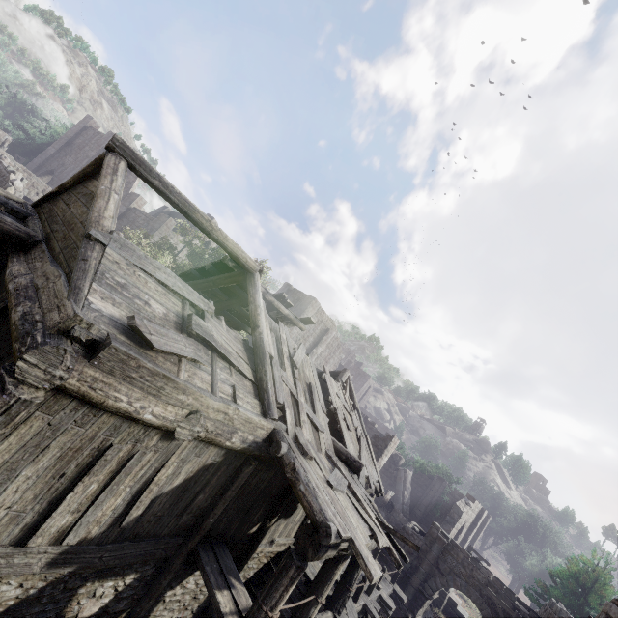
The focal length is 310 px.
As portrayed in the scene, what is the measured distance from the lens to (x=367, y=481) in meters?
13.5

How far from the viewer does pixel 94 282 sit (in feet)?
15.1

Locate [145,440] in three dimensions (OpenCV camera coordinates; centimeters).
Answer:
(-270, 218, 510)

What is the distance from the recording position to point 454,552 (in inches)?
662

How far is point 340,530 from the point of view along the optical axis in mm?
5887

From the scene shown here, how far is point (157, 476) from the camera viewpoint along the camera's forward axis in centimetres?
545

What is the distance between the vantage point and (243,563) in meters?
8.34

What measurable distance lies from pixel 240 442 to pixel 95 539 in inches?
106

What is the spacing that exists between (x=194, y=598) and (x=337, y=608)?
13.1 feet

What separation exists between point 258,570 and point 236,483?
14.8 ft

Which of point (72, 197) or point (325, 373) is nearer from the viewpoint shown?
point (72, 197)

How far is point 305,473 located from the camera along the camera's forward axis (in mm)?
6676

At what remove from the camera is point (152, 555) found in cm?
604

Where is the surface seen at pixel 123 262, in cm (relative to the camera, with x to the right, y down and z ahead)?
(-323, -81, 536)

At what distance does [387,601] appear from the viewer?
1199cm

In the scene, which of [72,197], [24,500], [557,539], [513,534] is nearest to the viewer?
[24,500]

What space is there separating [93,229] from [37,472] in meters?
3.64

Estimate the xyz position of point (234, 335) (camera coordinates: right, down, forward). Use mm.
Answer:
(-1962, 696, 8102)

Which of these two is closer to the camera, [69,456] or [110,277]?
[69,456]

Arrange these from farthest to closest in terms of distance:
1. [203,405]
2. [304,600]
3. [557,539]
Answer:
[557,539], [304,600], [203,405]

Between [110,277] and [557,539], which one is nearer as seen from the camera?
[110,277]

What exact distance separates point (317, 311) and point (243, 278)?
2460cm

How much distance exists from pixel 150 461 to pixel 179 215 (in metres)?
45.1
